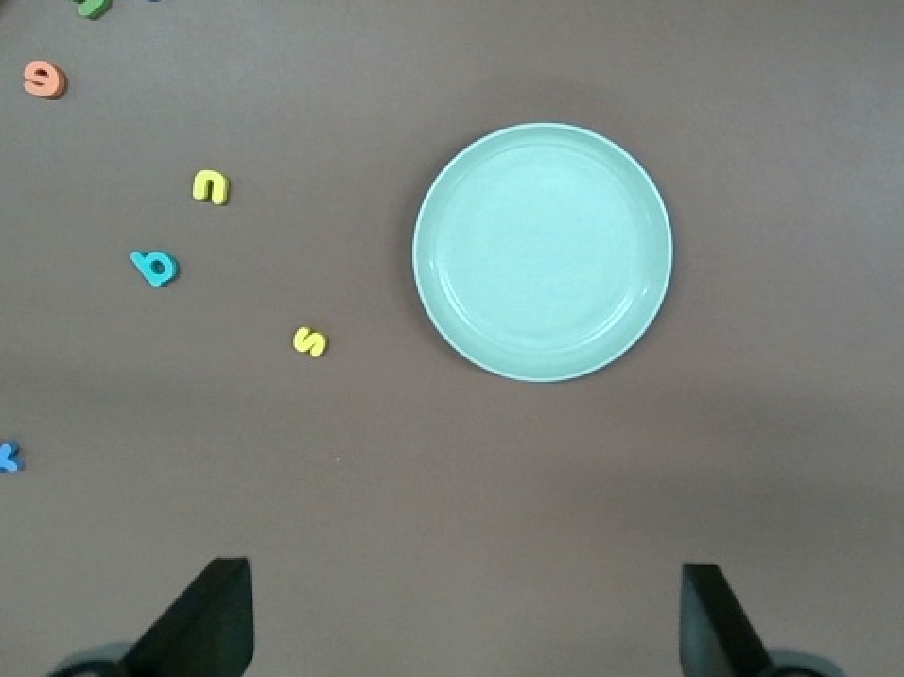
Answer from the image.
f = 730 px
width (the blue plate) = 198 mm
